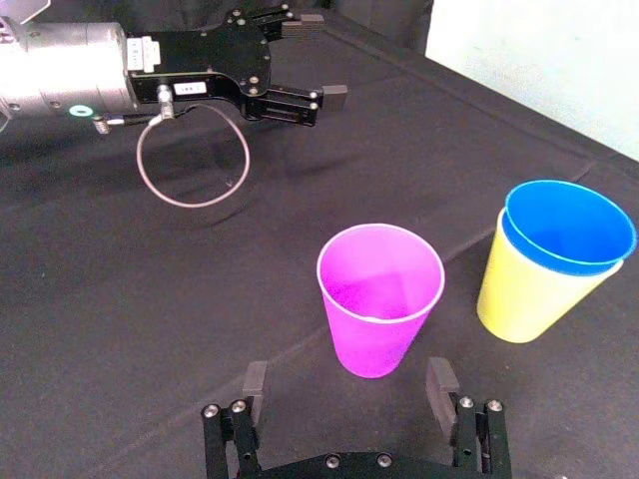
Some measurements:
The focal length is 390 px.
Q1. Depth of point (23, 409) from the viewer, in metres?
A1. 0.233 m.

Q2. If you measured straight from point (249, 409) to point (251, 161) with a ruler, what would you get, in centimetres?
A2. 29.5 cm.

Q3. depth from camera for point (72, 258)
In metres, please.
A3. 0.313 m.

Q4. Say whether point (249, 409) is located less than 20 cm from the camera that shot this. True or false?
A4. True.

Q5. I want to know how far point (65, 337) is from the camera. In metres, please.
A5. 0.266 m.

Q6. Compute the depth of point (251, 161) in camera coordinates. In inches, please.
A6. 15.7 in.

